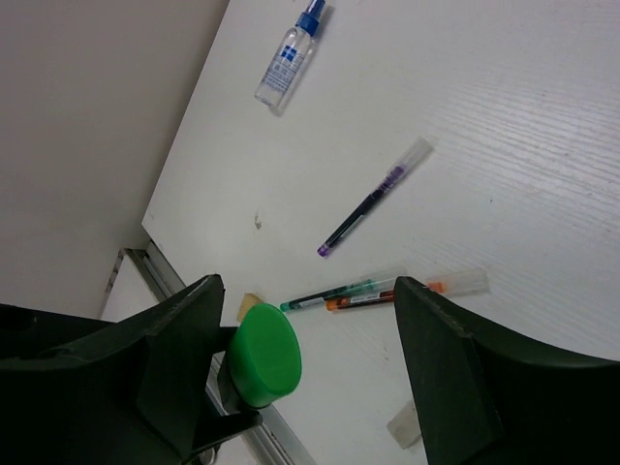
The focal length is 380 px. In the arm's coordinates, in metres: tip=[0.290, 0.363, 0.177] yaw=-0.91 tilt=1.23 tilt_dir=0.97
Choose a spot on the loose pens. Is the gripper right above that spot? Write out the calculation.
Loose pens: pixel (368, 289)
Spot straight below the gripper: (467, 305)
Offset right in the picture ≈ -0.080 m
Offset up in the picture ≈ 0.018 m
Picture right, in the arm's axes = (cos(yaw), sin(yaw)) = (cos(-0.91), sin(-0.91)) = (0.614, -0.790)
Picture up, in the arm's axes = (-sin(yaw), cos(yaw)) = (0.790, 0.614)
Move = offset right * picture right + offset up * picture up = -0.080 * (0.614, -0.790) + 0.018 * (0.790, 0.614) = (-0.035, 0.074) m
Goal = tip + move = (0.290, 0.363) + (-0.035, 0.074) = (0.255, 0.437) m
Distance to move = sqrt((-0.035)^2 + 0.074^2) = 0.082 m
Lined up (within 0.02 m)? 0.082 >= 0.02, so no
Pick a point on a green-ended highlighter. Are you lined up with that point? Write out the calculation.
Green-ended highlighter: pixel (268, 354)
Spot straight below the gripper: (467, 305)
Offset right in the picture ≈ 0.017 m, after correcting for the viewing angle (in raw pixels, the point is left of the landing spot)
Offset up in the picture ≈ -0.024 m
Picture right, in the arm's axes = (cos(yaw), sin(yaw)) = (cos(-0.91), sin(-0.91)) = (0.614, -0.790)
Picture up, in the arm's axes = (-sin(yaw), cos(yaw)) = (0.790, 0.614)
Move = offset right * picture right + offset up * picture up = 0.017 * (0.614, -0.790) + (-0.024) * (0.790, 0.614) = (-0.009, -0.028) m
Goal = tip + move = (0.290, 0.363) + (-0.009, -0.028) = (0.281, 0.335) m
Distance to move = sqrt((-0.009)^2 + (-0.028)^2) = 0.029 m
Lined up (within 0.02 m)? 0.029 >= 0.02, so no
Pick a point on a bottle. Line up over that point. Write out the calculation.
Bottle: pixel (288, 53)
Spot straight below the gripper: (467, 305)
Offset right in the picture ≈ -0.153 m
Offset up in the picture ≈ 0.281 m
Picture right, in the arm's axes = (cos(yaw), sin(yaw)) = (cos(-0.91), sin(-0.91)) = (0.614, -0.790)
Picture up, in the arm's axes = (-sin(yaw), cos(yaw)) = (0.790, 0.614)
Move = offset right * picture right + offset up * picture up = -0.153 * (0.614, -0.790) + 0.281 * (0.790, 0.614) = (0.128, 0.293) m
Goal = tip + move = (0.290, 0.363) + (0.128, 0.293) = (0.418, 0.656) m
Distance to move = sqrt(0.128^2 + 0.293^2) = 0.320 m
Lined up before moving (within 0.02 m)? 0.320 >= 0.02, so no
